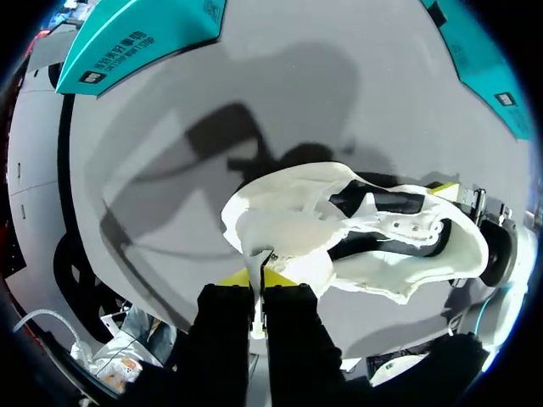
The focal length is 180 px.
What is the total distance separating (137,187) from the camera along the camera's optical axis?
25.8 cm

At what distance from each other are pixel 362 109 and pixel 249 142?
0.465ft

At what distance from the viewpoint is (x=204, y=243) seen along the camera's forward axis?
0.252 metres

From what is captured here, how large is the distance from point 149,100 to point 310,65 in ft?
0.812

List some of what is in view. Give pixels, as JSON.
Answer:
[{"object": "white tongue", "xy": [289, 233]}]

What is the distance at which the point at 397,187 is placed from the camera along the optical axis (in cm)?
17.2

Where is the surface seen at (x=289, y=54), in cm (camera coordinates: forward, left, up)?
(16.3, -3.0, 18.2)

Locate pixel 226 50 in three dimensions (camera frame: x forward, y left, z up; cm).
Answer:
(17.4, 5.3, 20.7)

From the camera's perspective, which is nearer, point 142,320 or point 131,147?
point 131,147

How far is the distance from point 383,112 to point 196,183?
25.8cm

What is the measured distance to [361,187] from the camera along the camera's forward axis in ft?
0.599

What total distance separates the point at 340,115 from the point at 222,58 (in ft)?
0.561

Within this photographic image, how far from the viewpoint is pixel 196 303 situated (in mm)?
298

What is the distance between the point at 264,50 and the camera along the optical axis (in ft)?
0.548

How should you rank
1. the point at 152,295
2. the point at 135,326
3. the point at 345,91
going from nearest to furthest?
the point at 345,91 < the point at 152,295 < the point at 135,326

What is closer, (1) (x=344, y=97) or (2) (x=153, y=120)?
(1) (x=344, y=97)

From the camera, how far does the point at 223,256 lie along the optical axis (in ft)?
0.822

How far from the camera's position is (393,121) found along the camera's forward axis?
15.9 centimetres
